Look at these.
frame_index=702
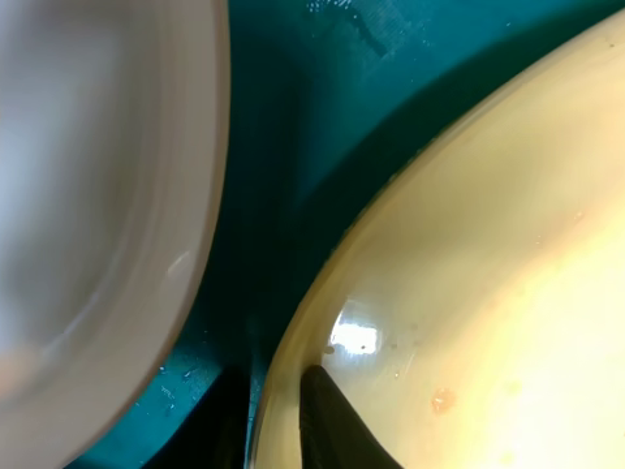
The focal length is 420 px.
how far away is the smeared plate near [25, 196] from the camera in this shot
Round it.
0.07 m.

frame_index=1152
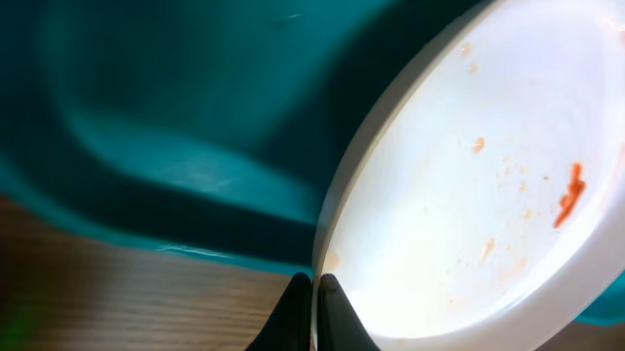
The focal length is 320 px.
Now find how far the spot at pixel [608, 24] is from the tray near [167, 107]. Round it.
0.15 m.

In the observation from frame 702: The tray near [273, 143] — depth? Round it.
0.08 m.

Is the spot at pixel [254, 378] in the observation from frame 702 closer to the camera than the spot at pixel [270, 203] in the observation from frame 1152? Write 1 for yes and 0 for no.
1

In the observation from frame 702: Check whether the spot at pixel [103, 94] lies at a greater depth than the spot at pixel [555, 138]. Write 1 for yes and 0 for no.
0

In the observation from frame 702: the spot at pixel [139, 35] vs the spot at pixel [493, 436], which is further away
The spot at pixel [493, 436].

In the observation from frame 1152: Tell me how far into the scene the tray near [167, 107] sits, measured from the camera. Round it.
0.09 m.

